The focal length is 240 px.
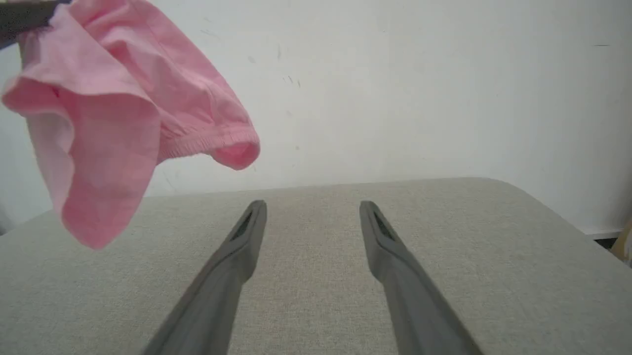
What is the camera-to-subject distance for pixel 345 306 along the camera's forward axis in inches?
9.25

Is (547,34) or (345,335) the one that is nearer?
(345,335)

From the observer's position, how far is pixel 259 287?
10.31 inches

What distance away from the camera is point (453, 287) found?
0.242 m

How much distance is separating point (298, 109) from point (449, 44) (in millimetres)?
341

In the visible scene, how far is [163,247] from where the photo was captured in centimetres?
33.8

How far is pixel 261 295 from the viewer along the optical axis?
0.253m

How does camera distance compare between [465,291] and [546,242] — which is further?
[546,242]

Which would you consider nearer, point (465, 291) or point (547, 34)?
point (465, 291)

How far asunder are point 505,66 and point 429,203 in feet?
1.195

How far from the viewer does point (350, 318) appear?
22.5 cm

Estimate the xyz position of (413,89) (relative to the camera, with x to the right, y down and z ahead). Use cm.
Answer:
(21.8, -18.9, 52.8)

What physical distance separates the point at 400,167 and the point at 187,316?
0.614 m

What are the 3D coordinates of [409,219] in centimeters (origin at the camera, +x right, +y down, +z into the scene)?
(13.6, 6.1, 34.5)

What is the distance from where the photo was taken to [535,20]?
445 mm

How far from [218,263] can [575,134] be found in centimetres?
80.2

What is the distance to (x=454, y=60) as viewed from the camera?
494 mm

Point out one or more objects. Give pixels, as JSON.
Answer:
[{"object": "pink garment", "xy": [114, 108]}]
